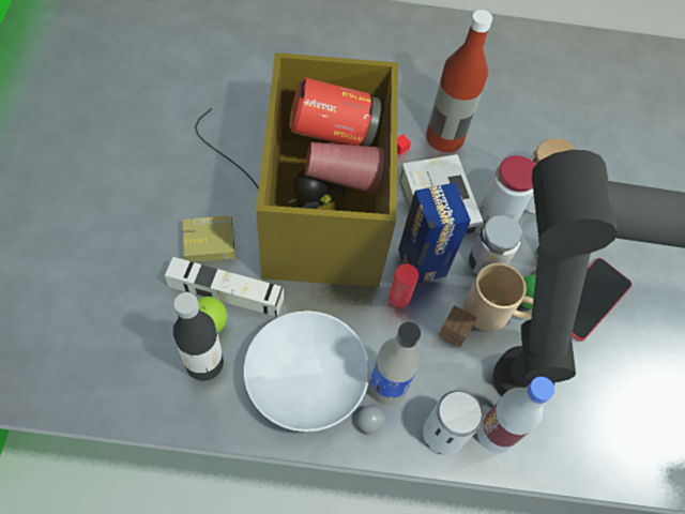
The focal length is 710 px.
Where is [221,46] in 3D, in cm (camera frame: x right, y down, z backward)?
(-24.5, -42.5, -144.1)

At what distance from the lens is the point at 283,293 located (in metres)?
1.169

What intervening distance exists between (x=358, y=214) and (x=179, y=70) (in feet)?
1.973

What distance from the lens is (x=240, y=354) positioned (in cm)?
114.0

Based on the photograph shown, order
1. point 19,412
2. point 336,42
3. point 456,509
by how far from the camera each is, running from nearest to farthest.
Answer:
point 19,412
point 336,42
point 456,509

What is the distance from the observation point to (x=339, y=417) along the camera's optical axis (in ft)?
3.499

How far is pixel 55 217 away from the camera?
1233mm

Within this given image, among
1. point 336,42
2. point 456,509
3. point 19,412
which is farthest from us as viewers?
point 456,509

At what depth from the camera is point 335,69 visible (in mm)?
1165

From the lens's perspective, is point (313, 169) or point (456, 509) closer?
point (313, 169)

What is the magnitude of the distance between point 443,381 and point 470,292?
0.150m

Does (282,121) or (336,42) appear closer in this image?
(282,121)

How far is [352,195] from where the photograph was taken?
1.292 metres

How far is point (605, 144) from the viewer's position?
1389mm

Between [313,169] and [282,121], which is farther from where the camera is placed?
[282,121]

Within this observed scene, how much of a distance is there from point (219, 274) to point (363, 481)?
2.618ft

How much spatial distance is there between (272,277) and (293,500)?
28.56 inches

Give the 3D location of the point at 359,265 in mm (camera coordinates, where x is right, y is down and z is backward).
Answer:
(27, 13, -1143)

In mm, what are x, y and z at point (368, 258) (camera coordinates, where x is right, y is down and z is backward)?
(41, 3, -1123)

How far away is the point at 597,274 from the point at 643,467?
327 millimetres

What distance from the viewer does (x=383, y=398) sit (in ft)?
3.586

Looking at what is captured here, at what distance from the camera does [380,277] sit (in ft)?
3.874

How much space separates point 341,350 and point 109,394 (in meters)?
0.364
